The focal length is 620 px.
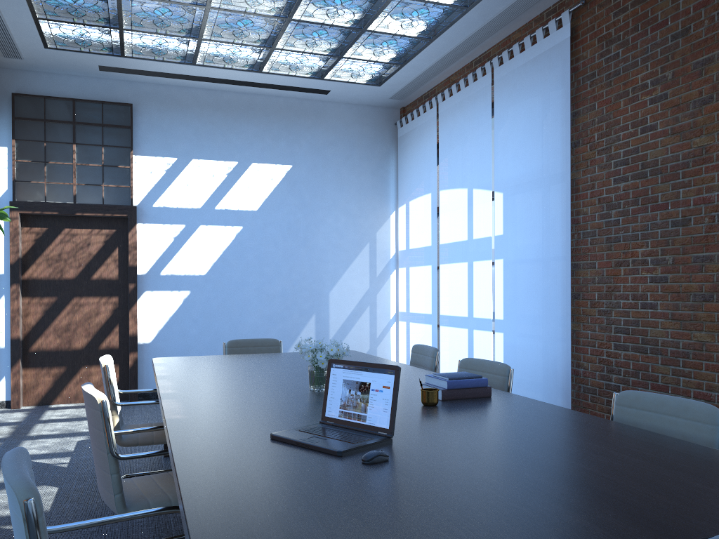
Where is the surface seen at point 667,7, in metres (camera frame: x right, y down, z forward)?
(2.21, -2.06, 4.46)

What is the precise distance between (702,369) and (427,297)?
4.11 meters

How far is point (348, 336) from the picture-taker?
345 inches

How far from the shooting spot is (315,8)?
5828mm

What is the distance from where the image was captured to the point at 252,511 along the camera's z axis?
1588mm

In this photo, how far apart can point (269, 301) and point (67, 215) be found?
2.68 m

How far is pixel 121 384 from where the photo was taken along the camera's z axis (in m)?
7.81

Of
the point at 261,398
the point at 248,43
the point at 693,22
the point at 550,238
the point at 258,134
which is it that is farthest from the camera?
the point at 258,134

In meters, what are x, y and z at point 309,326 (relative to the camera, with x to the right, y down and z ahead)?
(-0.68, 0.45, 8.56)

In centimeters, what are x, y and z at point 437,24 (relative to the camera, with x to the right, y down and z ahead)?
(78, -268, 618)

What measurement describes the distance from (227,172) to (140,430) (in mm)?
5425

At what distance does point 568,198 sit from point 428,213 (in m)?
2.75

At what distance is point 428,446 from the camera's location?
2.24 m

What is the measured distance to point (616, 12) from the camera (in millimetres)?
4932

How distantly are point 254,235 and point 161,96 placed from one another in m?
2.09

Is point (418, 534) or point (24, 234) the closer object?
point (418, 534)

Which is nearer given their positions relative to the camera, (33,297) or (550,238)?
(550,238)

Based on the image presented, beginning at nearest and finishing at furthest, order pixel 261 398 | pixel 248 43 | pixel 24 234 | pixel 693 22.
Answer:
pixel 261 398
pixel 693 22
pixel 248 43
pixel 24 234

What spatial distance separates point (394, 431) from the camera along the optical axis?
231 cm

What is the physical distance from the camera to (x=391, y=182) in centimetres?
896

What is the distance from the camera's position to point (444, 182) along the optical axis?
7.54 m

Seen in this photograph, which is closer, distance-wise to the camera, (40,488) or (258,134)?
(40,488)

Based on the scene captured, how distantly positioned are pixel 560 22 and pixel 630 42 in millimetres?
1016
